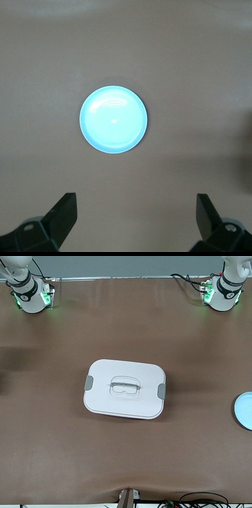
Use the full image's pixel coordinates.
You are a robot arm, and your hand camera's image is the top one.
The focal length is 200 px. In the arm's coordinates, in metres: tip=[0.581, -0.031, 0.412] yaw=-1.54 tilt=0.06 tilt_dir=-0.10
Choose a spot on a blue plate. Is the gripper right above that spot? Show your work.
Blue plate: pixel (113, 119)
Spot straight below the gripper: (144, 145)
Gap right in the image ≈ -0.086 m
Gap up in the image ≈ 0.074 m
Image right, in the arm's axes = (cos(yaw), sin(yaw)) = (cos(-1.54), sin(-1.54)) = (0.031, -1.000)
Image up, in the arm's axes = (-sin(yaw), cos(yaw)) = (1.000, 0.031)
Move = gap right · image right + gap up · image up = -0.086 · (0.031, -1.000) + 0.074 · (1.000, 0.031) = (0.071, 0.088) m
Target = tip + move = (0.581, -0.031) + (0.071, 0.088) = (0.652, 0.057) m
Length of the move = √(0.071² + 0.088²) = 0.113 m
Lined up (within 0.02 m)? 0.113 ≥ 0.02, so no
